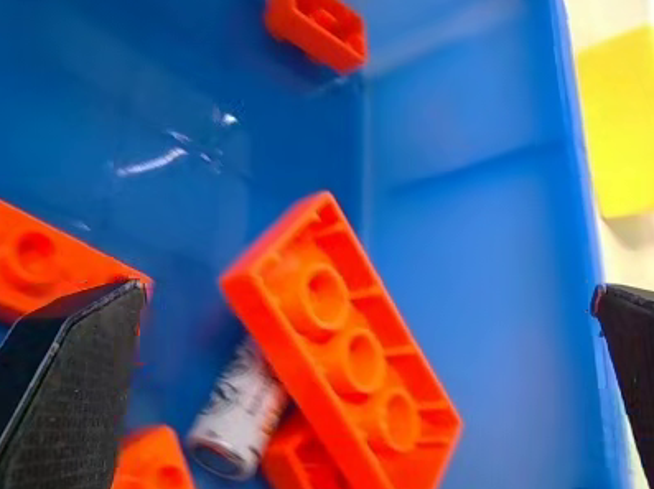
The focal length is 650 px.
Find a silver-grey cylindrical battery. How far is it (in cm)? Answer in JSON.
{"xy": [233, 428], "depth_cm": 13.6}
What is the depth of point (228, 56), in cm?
19.1
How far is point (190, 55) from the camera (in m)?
0.181
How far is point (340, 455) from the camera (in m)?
0.136
